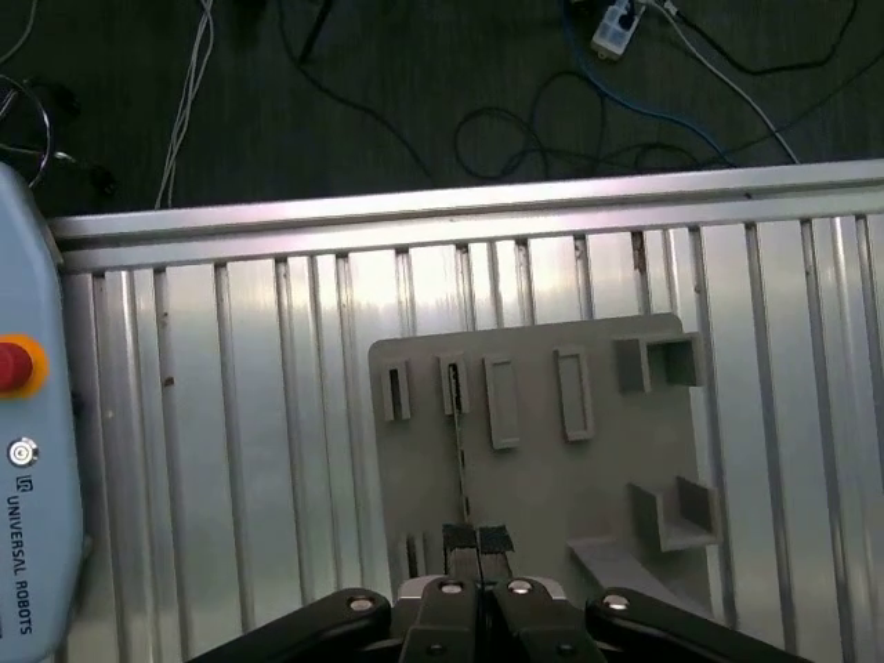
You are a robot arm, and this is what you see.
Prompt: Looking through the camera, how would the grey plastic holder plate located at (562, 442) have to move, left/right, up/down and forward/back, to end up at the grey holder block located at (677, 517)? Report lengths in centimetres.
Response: right by 7.4 cm, down by 4.8 cm, back by 0.3 cm

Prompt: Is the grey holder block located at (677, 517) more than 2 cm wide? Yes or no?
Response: yes

